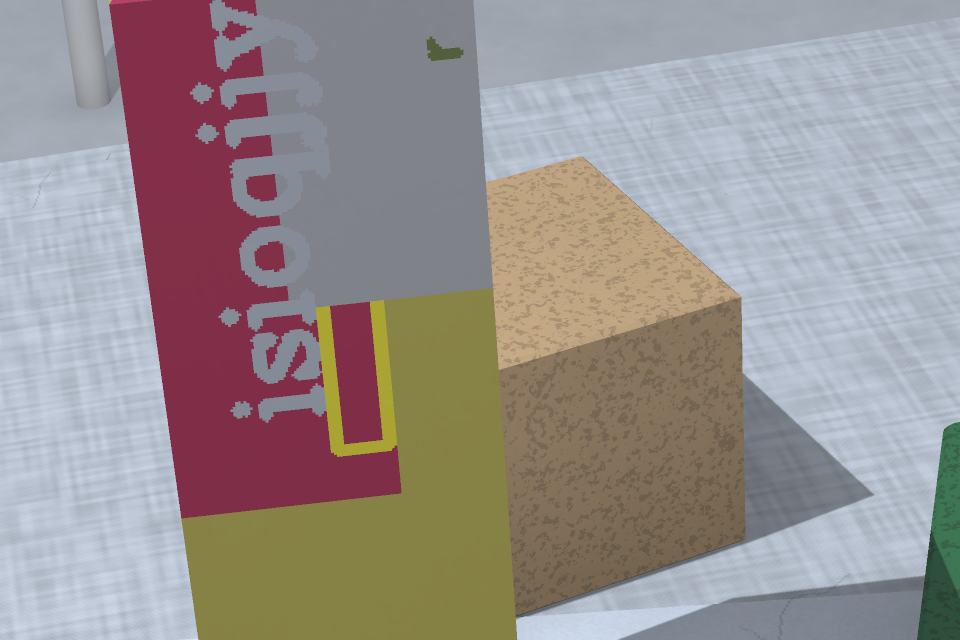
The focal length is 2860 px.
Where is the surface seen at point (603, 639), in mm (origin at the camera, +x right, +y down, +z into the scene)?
(22, 57, 512)

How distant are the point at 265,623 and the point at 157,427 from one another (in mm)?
229

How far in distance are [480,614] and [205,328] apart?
0.179 feet

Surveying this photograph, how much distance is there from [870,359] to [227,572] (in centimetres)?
26.1

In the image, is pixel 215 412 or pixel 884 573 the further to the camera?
pixel 884 573

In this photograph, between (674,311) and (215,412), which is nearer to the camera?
(215,412)

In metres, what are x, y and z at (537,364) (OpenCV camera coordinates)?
(0.010, 0.008, 0.495)

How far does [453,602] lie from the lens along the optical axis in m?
0.359

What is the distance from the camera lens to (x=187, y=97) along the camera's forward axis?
12.58 inches

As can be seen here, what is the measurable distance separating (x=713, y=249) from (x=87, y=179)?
0.502 feet

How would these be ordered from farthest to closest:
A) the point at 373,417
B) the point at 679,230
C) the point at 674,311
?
1. the point at 679,230
2. the point at 674,311
3. the point at 373,417

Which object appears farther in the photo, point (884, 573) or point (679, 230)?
point (679, 230)

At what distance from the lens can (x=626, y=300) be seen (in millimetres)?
508

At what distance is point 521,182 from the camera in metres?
0.548

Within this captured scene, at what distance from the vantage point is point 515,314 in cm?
50.6

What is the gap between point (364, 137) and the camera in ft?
1.064

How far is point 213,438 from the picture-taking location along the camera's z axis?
0.343 meters

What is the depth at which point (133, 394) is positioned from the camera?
59.4 cm

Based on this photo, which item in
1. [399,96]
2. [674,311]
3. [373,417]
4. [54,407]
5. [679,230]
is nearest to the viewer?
[399,96]

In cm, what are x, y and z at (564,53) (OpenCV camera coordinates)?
(7.0, -22.0, 236.3)

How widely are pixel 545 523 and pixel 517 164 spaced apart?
0.175m

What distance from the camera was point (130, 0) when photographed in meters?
0.313

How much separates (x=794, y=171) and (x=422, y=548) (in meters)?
0.322
